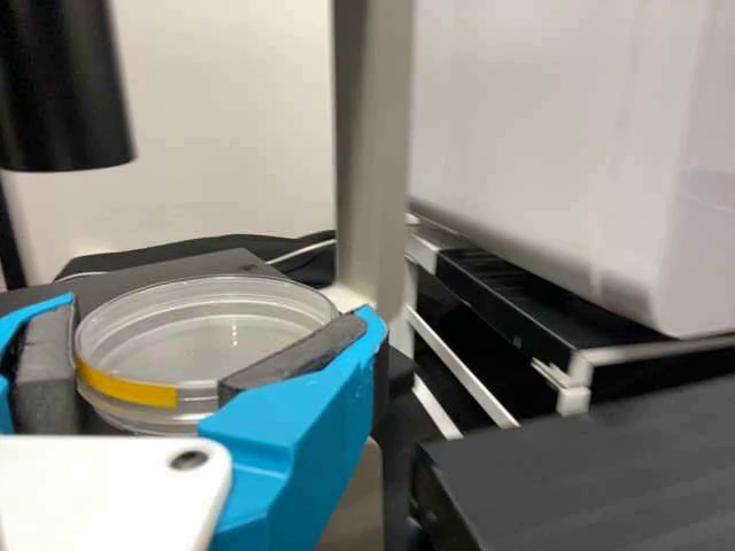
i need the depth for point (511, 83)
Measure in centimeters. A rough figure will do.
30 centimeters
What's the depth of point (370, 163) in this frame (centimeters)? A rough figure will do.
24 centimeters
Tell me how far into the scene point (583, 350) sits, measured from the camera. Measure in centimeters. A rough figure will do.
24 centimeters
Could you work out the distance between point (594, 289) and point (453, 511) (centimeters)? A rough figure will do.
14 centimeters
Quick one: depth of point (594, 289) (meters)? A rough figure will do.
0.25 meters
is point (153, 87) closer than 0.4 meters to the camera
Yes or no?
No
